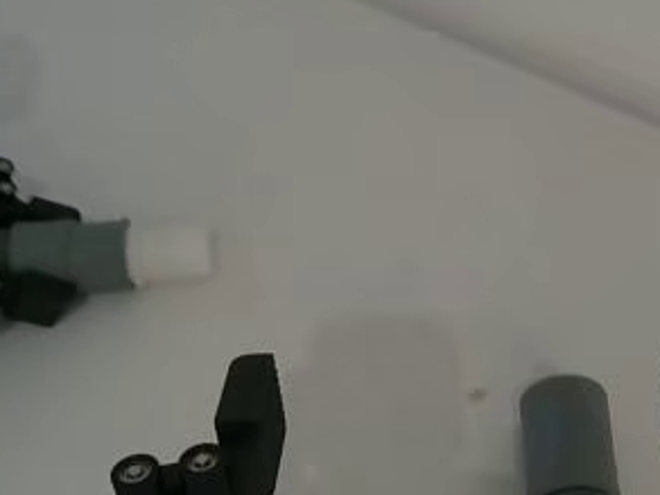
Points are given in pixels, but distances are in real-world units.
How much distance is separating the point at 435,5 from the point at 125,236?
18.4 cm

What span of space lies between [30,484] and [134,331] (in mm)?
58

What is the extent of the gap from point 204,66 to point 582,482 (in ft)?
0.804

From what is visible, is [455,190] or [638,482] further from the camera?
[455,190]

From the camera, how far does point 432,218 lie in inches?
12.89

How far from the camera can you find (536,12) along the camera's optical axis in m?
0.377

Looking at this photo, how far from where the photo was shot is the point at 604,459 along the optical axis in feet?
0.721

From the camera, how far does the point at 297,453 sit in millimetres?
277

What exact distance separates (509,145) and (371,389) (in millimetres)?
120

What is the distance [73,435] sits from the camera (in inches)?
11.15

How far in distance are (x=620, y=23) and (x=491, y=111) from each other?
0.213 feet

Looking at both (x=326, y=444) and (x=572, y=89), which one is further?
(x=572, y=89)

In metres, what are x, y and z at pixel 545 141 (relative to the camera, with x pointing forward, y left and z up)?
(0.348, -0.086, 0.042)

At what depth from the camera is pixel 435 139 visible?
351 millimetres

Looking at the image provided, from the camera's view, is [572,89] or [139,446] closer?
[139,446]

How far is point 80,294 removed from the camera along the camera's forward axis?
0.314 metres

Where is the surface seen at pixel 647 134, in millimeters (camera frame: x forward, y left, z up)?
(347, -128, 46)

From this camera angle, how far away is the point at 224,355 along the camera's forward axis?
29.5 cm

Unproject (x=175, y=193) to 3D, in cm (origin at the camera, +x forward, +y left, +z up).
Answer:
(34.1, 5.6, 2.0)

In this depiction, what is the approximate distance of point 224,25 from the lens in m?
0.400

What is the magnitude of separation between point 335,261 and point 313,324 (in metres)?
0.027
